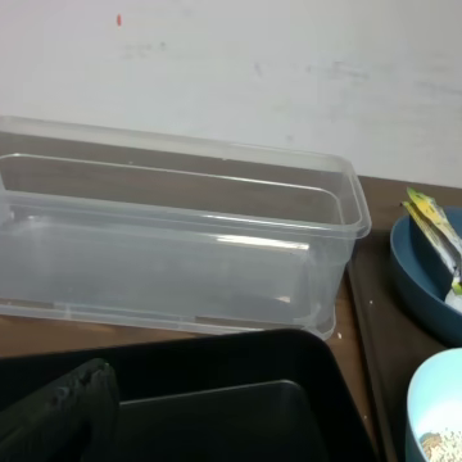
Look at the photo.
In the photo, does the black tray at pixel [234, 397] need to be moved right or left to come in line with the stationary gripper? right
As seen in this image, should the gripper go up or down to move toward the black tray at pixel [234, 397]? down
